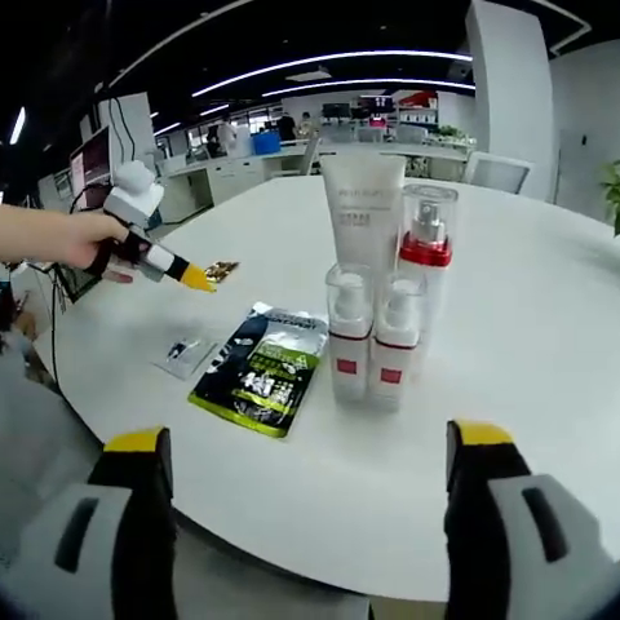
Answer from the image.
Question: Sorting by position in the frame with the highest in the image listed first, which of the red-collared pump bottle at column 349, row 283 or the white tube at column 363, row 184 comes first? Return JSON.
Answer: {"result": "the white tube"}

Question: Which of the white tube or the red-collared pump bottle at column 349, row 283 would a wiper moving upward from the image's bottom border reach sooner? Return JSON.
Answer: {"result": "the red-collared pump bottle"}

